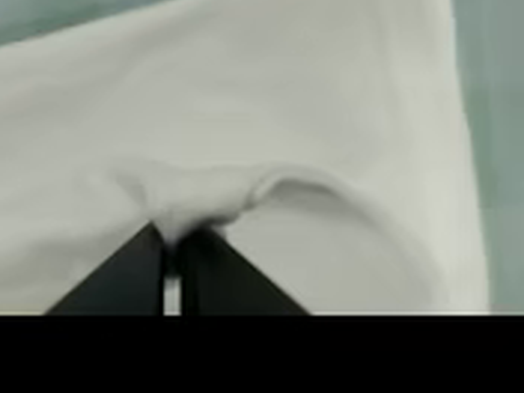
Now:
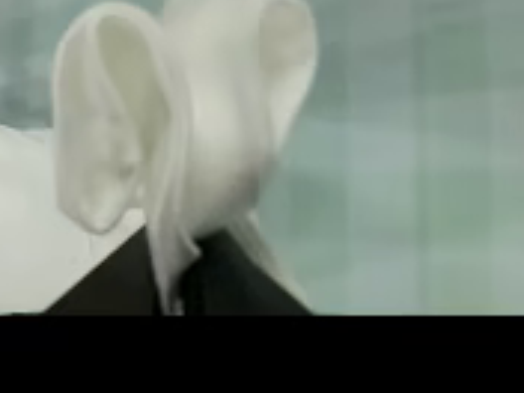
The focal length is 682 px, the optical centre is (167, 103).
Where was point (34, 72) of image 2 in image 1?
out of view
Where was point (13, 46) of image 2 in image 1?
out of view
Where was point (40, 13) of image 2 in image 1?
out of view
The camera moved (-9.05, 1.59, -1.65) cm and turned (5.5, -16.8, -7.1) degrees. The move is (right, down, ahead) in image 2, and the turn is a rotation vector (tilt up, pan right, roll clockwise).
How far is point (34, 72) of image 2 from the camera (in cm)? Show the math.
In image 1: out of view, so can't triangulate
Depth by eye ≈ 60.6 cm
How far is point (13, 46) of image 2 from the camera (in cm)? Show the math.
In image 1: out of view, so can't triangulate
Depth by eye ≈ 63.5 cm
